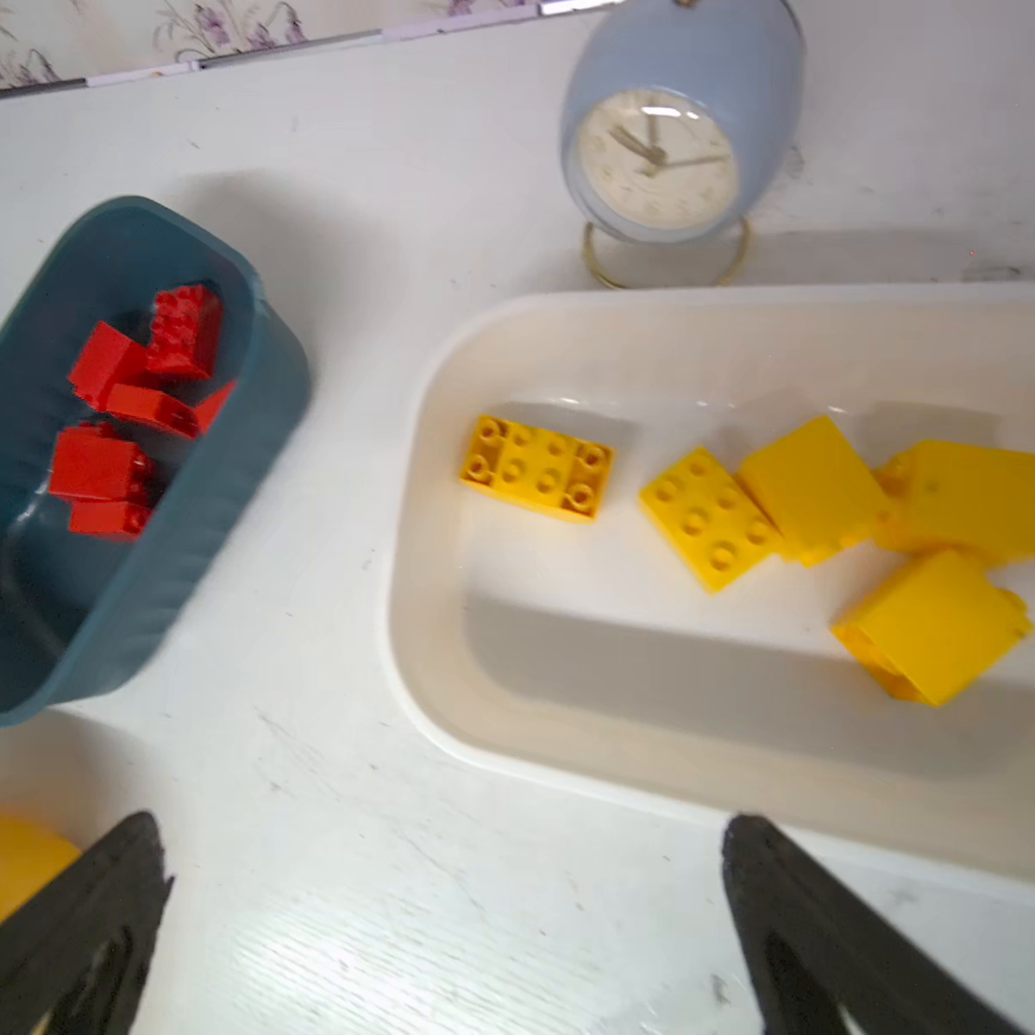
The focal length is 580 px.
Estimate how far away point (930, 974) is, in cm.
6.2
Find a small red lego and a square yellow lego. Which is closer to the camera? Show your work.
Small red lego: at (102, 468), depth ≈ 31.8 cm
Square yellow lego: at (936, 627), depth ≈ 19.3 cm
Comparison: 19.3 < 31.8
Closer to the camera: square yellow lego
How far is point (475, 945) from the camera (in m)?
0.241
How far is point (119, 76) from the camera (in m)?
0.452
